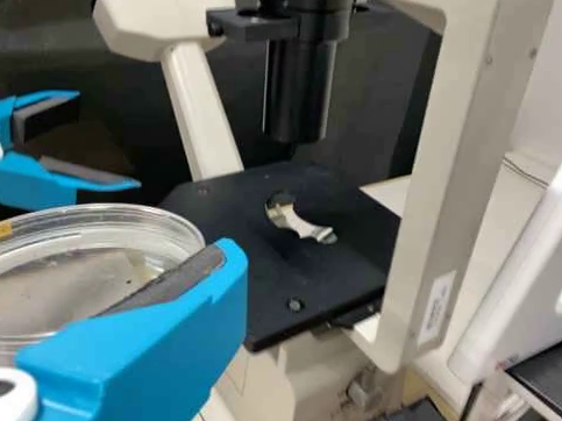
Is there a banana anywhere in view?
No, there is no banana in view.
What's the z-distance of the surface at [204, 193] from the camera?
~16.3 inches
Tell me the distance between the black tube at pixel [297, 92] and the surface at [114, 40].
~8.3 inches
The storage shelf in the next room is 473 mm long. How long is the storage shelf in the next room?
The storage shelf in the next room is 473 mm long.
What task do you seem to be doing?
I seem to be moving a clear round dish to or from the stage of a lab instrument that looks like a microscope.
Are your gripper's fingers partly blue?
Yes, they are.
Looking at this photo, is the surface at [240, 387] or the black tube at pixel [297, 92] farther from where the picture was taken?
The surface at [240, 387]
